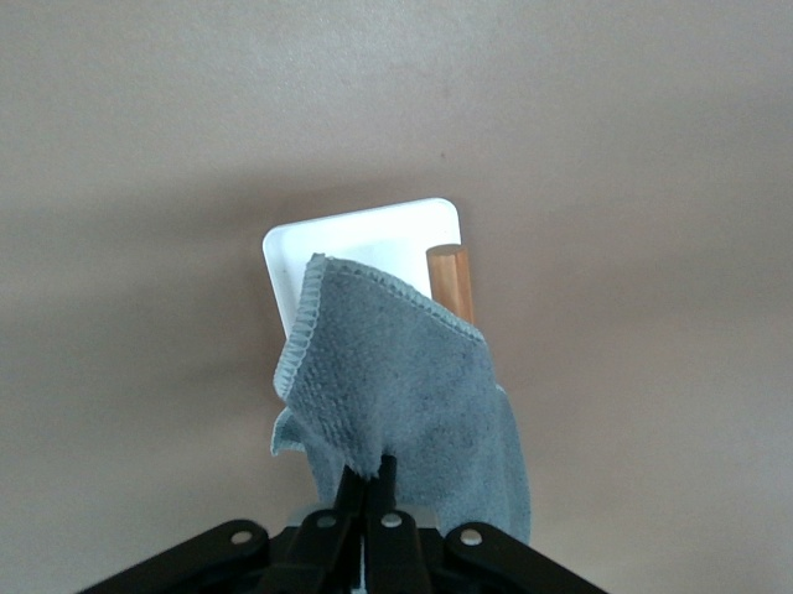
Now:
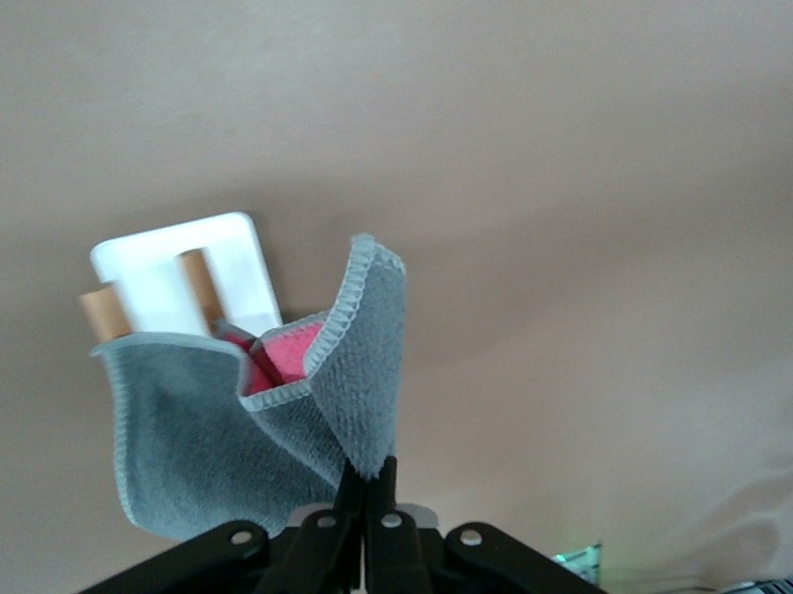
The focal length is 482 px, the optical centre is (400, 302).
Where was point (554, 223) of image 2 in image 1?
out of view
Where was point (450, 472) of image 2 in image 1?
[623, 535]
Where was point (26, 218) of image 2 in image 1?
[191, 192]
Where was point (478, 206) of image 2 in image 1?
[727, 209]
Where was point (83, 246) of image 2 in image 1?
[250, 231]
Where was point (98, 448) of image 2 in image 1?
[234, 479]
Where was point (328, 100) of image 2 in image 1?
[574, 58]
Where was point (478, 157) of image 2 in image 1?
[741, 145]
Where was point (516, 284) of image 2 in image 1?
[749, 312]
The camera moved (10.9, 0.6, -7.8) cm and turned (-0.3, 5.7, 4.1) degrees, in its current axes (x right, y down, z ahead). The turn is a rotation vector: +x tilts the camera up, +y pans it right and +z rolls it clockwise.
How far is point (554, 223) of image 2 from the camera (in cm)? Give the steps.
Match in image 1: out of view, so can't triangulate
Depth by eye: about 43.2 cm
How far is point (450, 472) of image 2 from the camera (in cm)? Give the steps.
Match in image 1: (623, 535)
Lens distortion: small
Without the rotation = (623, 535) rotated by (0.3, -5.7, -4.1) degrees = (582, 508)
Shift in x = 582 - 450 = 132 px
Pixels from centre = 582 - 400 = 182 px
Depth = (focal length * move right - pixels from centre * move ahead) / shift = (482 * 10.9 - 182 * (-7.8)) / 132 = (5253.8 - (-1419.6)) / 132 = 6673.4 / 132 = 50.6 cm
